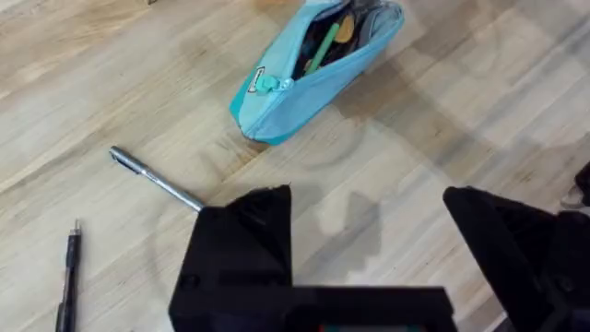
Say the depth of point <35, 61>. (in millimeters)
approx. 395 millimeters
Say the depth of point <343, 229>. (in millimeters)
approx. 418 millimeters
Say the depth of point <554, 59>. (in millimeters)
approx. 493 millimeters
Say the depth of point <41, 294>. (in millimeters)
approx. 364 millimeters
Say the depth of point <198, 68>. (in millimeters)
approx. 420 millimeters
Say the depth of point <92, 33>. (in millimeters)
approx. 408 millimeters
